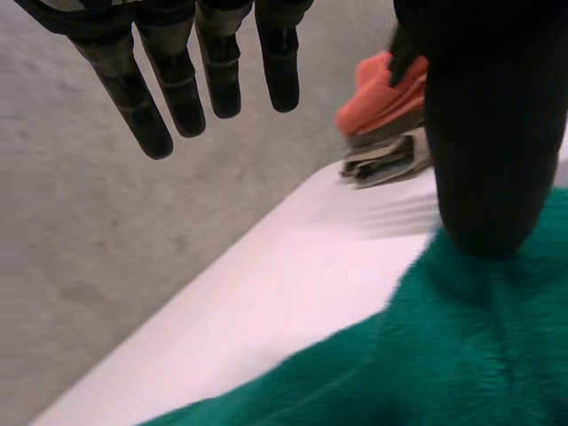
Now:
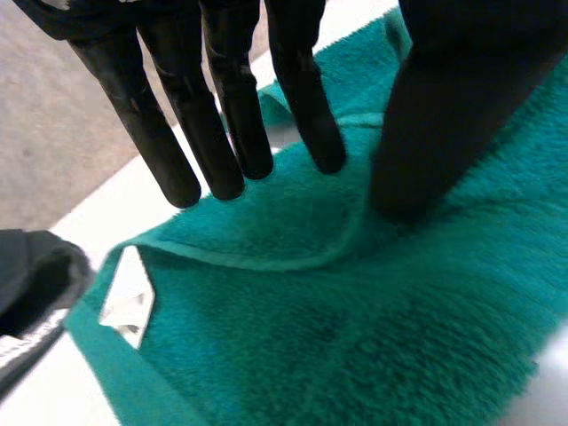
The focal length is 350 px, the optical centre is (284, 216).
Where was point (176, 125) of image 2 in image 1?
[102, 361]
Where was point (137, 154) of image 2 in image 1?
[48, 406]
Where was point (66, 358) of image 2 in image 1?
out of view
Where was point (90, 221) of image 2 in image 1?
out of view
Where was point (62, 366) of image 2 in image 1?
out of view
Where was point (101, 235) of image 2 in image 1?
out of view
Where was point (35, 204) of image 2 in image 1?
out of view
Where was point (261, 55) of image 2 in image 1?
[206, 268]
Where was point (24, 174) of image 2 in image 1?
out of view
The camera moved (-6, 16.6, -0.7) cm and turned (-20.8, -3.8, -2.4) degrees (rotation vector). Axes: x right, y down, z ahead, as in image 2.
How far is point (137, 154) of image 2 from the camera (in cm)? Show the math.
In image 1: (48, 406)
Lens distortion: small
Corrected for the turn = (48, 406) rotated by (20.8, 3.8, 2.4) degrees = (99, 251)
Disparity in y = 251 - 154 = 97 px
Pixels from centre = 251 - 216 = 35 px
Depth = (focal length * move down - pixels from centre * move ahead) / disparity = (350 * 16.6 - 35 * (-0.7)) / 97 = (5810 - (-24.5)) / 97 = 5834.5 / 97 = 60.1 cm
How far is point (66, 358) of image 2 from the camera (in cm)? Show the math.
In image 1: out of view, so can't triangulate
Estimated depth: about 19.5 cm
